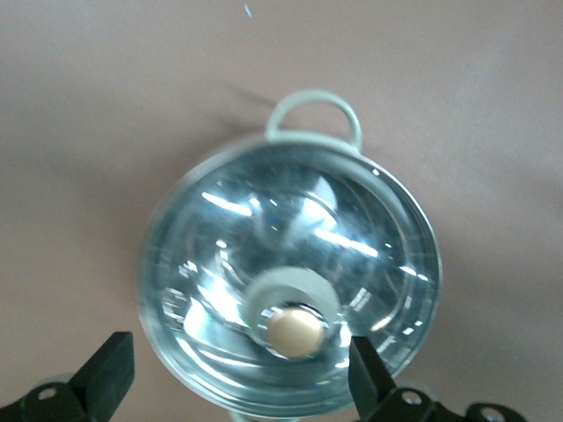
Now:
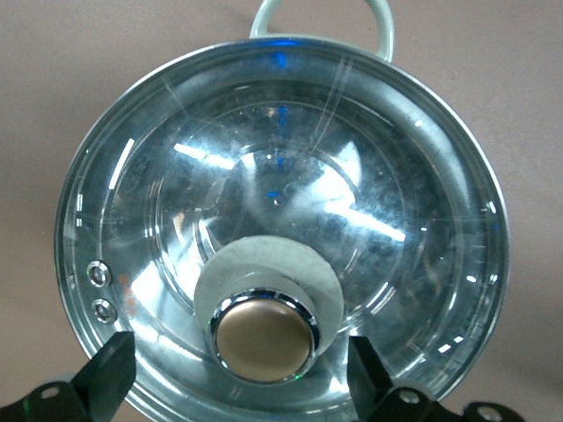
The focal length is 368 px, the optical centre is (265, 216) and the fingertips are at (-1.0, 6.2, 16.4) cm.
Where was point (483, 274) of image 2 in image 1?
[424, 281]
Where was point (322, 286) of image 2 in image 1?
[324, 298]
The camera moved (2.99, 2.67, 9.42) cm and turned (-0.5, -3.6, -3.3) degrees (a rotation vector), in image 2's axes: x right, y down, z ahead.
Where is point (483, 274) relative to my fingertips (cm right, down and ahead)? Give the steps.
Same point in image 1: (424, 281)
Lens distortion: small
With the camera's turn undone = (424, 281) rotated by (0.5, 3.6, 3.3) degrees = (448, 290)
Parallax in x = 448 - 483 = -35 px
Pixels from centre = 448 - 265 = 183 px
Depth = (focal length · move right - pixels from centre · move ahead) / parallax = (368 · 2.99 - 183 · 9.42) / (-35) = (1100.32 - 1723.86) / (-35) = -623.54 / (-35) = 17.8 cm
Right of the camera ≈ 10.7 cm
Down from the camera ≈ 2.9 cm
Offset = (right, down, depth) - fingertips = (10.7, 2.9, 17.8) - (-1.0, 6.2, 16.4) = (11.7, -3.3, 1.4) cm
Would the fingertips close on that exact spot? no
